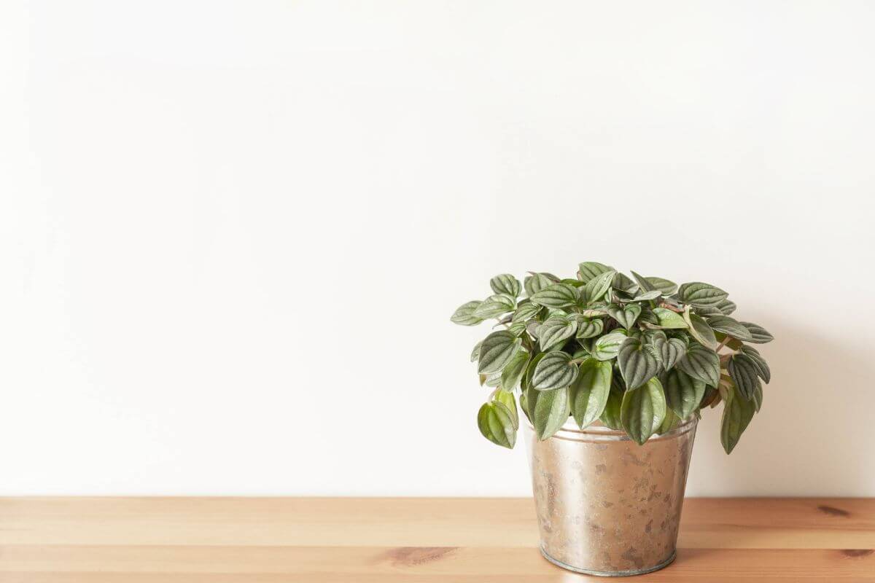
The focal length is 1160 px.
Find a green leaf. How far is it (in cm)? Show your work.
Pixel: (643, 411)
Edge pixels: (635, 441), (653, 377)
Apparent size = sqrt((653 - 635)^2 + (441 - 377)^2) = 66 px
Actual size ≈ 5.0 cm
Distance from the camera = focal length * actual size / apparent size = 1160 * 5.0 / 66 = 87.9 cm
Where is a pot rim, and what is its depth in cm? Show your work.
Pixel: (609, 433)
Edge pixels: (526, 428), (694, 428)
Apparent size = 694 - 526 = 168 px
Actual size ≈ 12.9 cm
Distance from the camera = focal length * actual size / apparent size = 1160 * 12.9 / 168 = 89.1 cm
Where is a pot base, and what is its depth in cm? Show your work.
Pixel: (609, 573)
Edge pixels: (541, 553), (666, 565)
Apparent size = sqrt((666 - 541)^2 + (565 - 553)^2) = 126 px
Actual size ≈ 10.1 cm
Distance from the camera = focal length * actual size / apparent size = 1160 * 10.1 / 126 = 93.0 cm
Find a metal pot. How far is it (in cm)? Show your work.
Pixel: (609, 498)
Edge pixels: (534, 501), (682, 494)
Apparent size = sqrt((682 - 534)^2 + (501 - 494)^2) = 148 px
Actual size ≈ 11.5 cm
Distance from the camera = focal length * actual size / apparent size = 1160 * 11.5 / 148 = 90.1 cm
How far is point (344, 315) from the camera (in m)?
1.074
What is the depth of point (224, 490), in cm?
109.8
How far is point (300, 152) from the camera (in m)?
1.056
